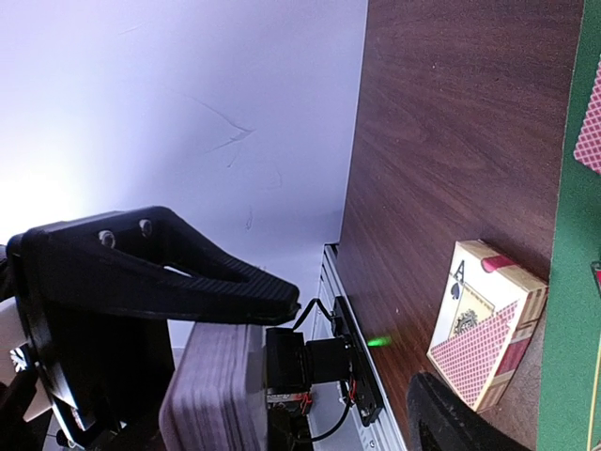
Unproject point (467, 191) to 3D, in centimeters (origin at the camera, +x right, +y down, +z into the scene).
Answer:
(11.0, -2.2, 19.7)

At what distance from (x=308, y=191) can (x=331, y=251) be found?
4.71 inches

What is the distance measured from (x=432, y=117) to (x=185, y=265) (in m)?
0.213

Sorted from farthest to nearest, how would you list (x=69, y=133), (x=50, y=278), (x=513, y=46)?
(x=69, y=133)
(x=513, y=46)
(x=50, y=278)

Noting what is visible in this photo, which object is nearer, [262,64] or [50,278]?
[50,278]

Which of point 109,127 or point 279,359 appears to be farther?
point 109,127

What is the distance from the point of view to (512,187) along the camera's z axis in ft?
0.508

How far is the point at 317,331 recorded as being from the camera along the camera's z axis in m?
0.651

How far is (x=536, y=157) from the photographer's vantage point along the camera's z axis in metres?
0.135

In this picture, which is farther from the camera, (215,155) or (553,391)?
(215,155)

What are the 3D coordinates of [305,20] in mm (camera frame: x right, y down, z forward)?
(1, -276, 374)

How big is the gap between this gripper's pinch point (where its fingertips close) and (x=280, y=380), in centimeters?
29.5

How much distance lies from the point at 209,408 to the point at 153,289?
3.9 cm

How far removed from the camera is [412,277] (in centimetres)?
27.5

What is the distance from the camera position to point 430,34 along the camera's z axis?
217 mm

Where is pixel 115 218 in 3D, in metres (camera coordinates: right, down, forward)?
(-0.068, -0.002, 0.101)

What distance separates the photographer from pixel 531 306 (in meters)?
0.127

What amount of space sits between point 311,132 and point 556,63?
373 millimetres

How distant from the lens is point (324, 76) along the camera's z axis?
0.414 meters

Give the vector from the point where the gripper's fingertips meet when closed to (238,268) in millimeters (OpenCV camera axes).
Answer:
(-24, -40, 12)

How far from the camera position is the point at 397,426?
0.287 metres

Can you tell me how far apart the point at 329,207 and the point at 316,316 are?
258mm

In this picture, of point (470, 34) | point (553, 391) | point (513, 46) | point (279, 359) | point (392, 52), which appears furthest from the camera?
point (279, 359)

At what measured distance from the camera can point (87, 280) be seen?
0.076 meters

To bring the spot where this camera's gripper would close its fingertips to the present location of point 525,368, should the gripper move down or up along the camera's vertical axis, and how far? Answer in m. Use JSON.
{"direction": "down", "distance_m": 0.028}

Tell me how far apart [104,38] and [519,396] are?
0.587m

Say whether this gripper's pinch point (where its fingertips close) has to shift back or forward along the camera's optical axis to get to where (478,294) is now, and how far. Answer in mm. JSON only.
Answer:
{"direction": "forward", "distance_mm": 67}
